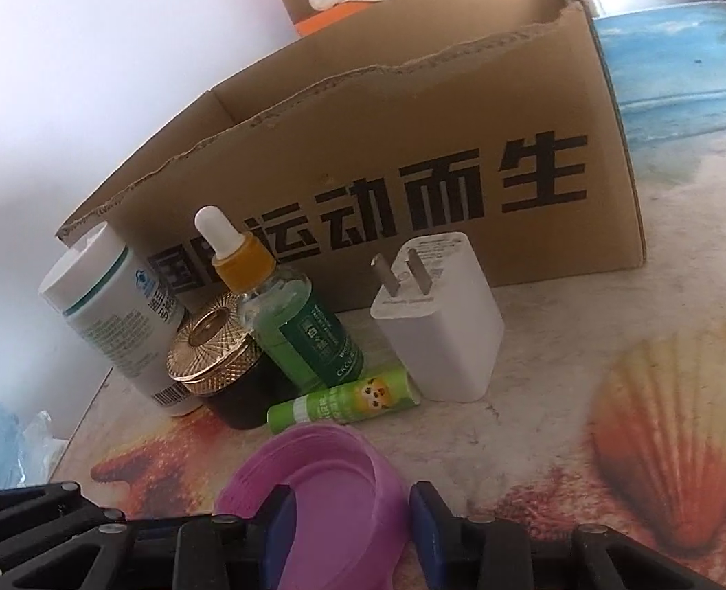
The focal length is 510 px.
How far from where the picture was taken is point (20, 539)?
0.129 meters

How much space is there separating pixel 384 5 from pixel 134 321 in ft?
0.874

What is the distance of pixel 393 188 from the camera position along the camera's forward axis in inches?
7.45

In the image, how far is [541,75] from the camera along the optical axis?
14.1cm

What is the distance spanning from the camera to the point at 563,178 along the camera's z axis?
0.165m

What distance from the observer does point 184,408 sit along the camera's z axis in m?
0.251

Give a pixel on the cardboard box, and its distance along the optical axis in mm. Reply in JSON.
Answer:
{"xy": [427, 133], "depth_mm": 168}

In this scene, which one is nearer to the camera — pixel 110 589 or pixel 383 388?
pixel 110 589

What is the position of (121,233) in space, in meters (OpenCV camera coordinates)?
(-0.125, -0.036, 0.247)

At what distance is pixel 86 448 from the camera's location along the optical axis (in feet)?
0.948

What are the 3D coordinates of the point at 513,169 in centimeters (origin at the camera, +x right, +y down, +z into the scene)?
(5.1, -4.4, 16.9)

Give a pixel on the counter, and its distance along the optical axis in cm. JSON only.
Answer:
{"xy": [702, 236], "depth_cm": 17.8}

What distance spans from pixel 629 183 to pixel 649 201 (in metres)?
0.065

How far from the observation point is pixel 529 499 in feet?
0.452

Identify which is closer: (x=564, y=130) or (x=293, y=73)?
(x=564, y=130)

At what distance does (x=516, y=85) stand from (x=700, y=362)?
0.106m

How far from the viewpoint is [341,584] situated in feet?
0.354

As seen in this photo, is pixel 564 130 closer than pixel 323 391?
Yes

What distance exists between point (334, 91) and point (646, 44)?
33.8cm
